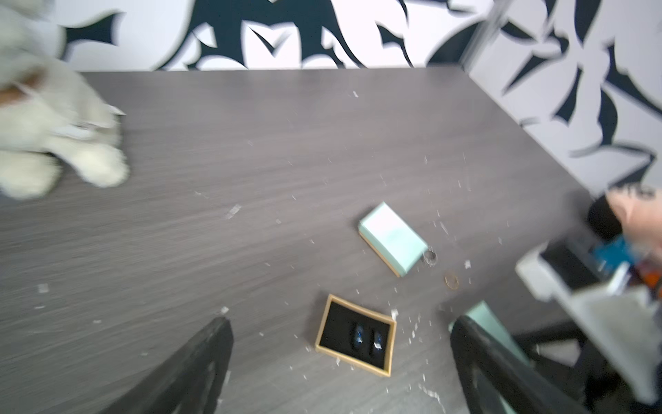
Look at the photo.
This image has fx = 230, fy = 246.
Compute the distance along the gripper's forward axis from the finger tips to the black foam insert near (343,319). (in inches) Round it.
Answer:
Estimated 4 inches.
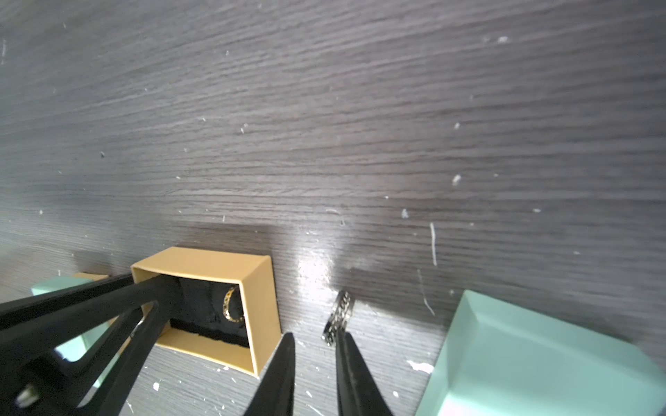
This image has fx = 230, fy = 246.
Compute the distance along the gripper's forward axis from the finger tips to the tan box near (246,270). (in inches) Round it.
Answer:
Estimated 1 inch.
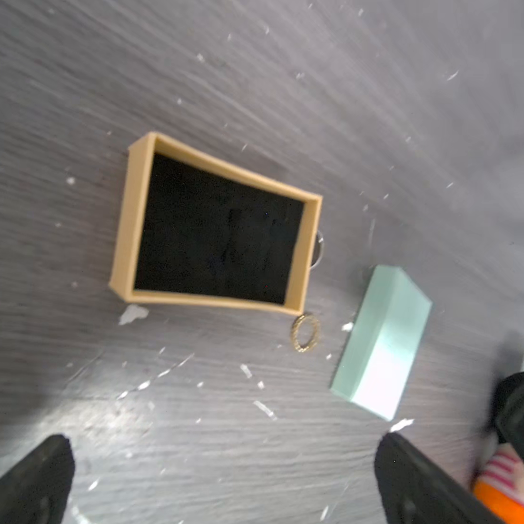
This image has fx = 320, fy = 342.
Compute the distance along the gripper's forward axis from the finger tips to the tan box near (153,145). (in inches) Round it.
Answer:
Estimated 2 inches.
